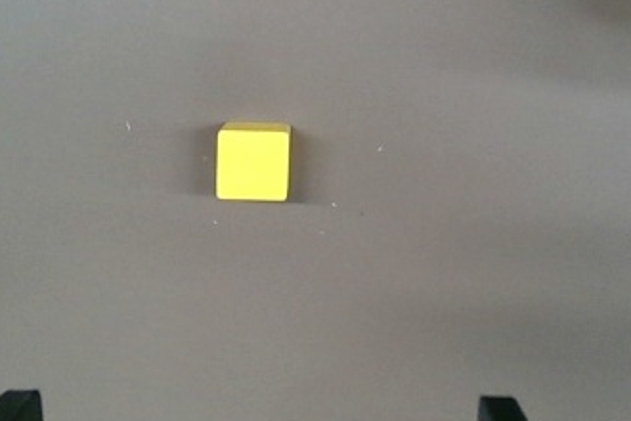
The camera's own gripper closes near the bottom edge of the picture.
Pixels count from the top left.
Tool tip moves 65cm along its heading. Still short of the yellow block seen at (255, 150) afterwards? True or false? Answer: False
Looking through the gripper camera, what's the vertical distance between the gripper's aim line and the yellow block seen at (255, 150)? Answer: Moving 1.5cm up aligns it.
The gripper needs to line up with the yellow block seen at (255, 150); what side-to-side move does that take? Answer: Maybe 2.8cm to the left.
